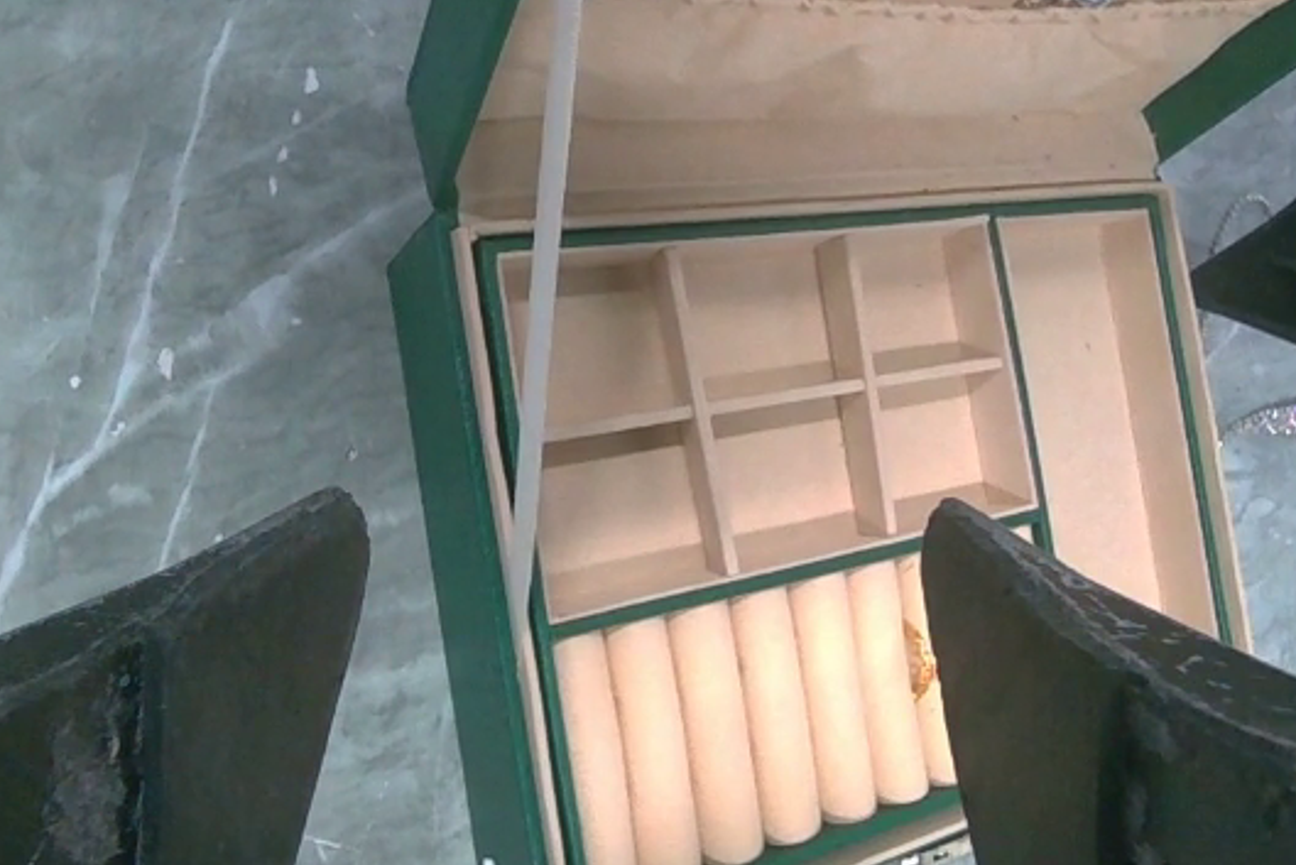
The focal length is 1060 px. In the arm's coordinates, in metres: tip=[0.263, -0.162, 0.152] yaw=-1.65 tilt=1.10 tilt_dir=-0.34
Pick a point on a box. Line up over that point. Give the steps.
Box: at (442, 403)
Where the gripper would land: (466, 522)
Gap right in the picture: about -0.003 m
Gap up in the picture: about 0.028 m
Picture right, in the arm's axes = (cos(yaw), sin(yaw)) = (cos(-1.65), sin(-1.65)) = (-0.079, -0.997)
Picture up, in the arm's axes = (-sin(yaw), cos(yaw)) = (0.997, -0.079)
Move = gap right * picture right + gap up * picture up = -0.003 * (-0.079, -0.997) + 0.028 * (0.997, -0.079) = (0.028, 0.001) m
Target = tip + move = (0.263, -0.162) + (0.028, 0.001) = (0.291, -0.161) m
Distance to move = sqrt(0.028^2 + 0.001^2) = 0.028 m
Lined up before the move (within 0.02 m)? 0.028 >= 0.02, so no
